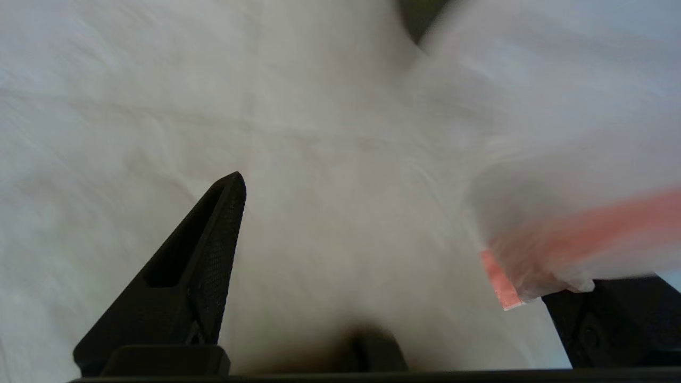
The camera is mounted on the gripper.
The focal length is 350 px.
Q1. how far away is the spot at 74,334 from the camera in this shot
Options: 26.6 centimeters | 14.9 centimeters | 47.6 centimeters
A1. 47.6 centimeters

Q2. I'd like to know the distance between the spot at 151,217 and the spot at 353,103.
Options: 15.7 centimeters | 5.0 centimeters | 8.9 centimeters | 27.7 centimeters
A2. 27.7 centimeters

Q3. Order the spot at 353,103 and the spot at 381,237 by distance to the camera: which is closest?
Options: the spot at 353,103 | the spot at 381,237
A3. the spot at 353,103

Q4. Kindly provide the distance between the spot at 381,237 and the spot at 45,51.
Options: 95.5 centimeters | 63.2 centimeters | 144.3 centimeters | 41.8 centimeters
A4. 41.8 centimeters

Q5. The spot at 84,43 is how far from the camera?
Options: 18.8 centimeters | 32.9 centimeters | 10.8 centimeters | 57.4 centimeters
A5. 32.9 centimeters

